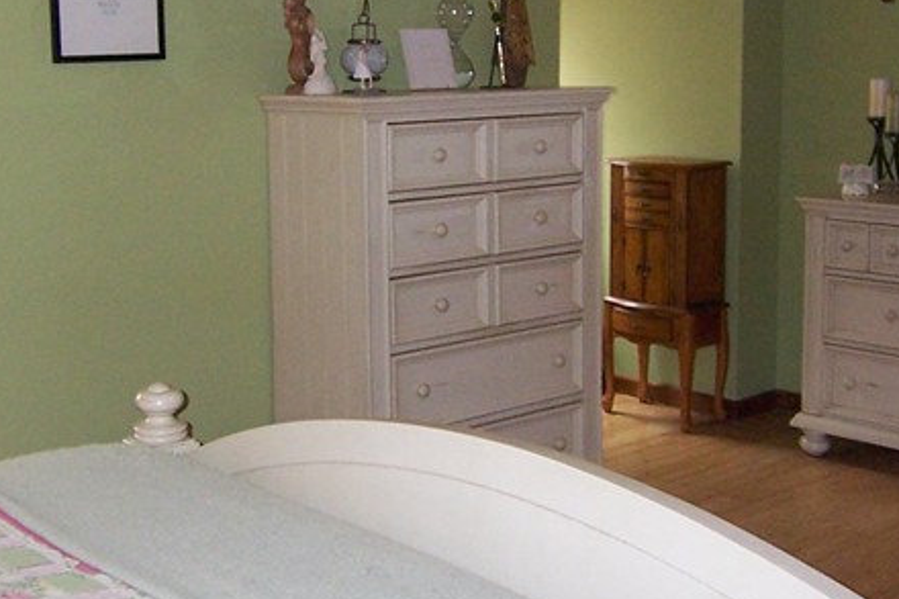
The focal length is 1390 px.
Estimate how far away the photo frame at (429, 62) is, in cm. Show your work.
Endpoints: (428, 27), (428, 90)
Physical span ≈ 19.2 cm
Apparent span = 90 - 27 = 63 px
Distance = focal length * physical span / apparent span = 1390 * 19.2 / 63 = 423.6 cm
